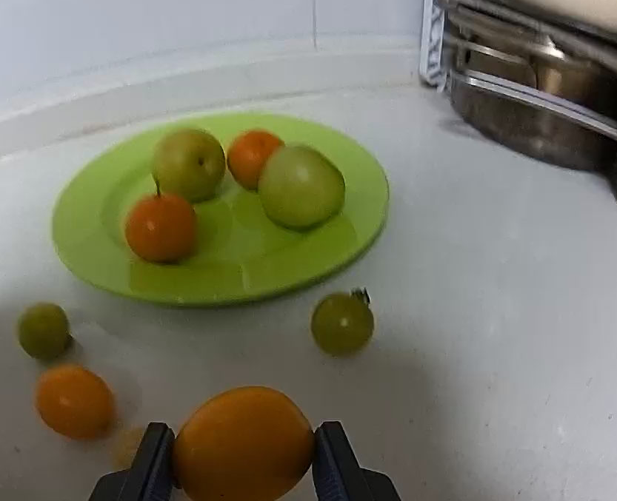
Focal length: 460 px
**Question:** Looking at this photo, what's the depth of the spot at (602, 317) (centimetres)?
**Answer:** That's 23.6 cm.

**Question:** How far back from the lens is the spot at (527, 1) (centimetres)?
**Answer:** Looks like 32.9 cm.

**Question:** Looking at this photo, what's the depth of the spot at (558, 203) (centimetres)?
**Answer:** I'd say 32.9 cm.

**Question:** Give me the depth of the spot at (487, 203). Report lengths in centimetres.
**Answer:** The camera is 31.9 cm from the spot at (487, 203).

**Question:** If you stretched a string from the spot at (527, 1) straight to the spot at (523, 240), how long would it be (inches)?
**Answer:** Around 8.9 in.

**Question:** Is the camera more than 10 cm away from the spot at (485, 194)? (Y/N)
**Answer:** Y

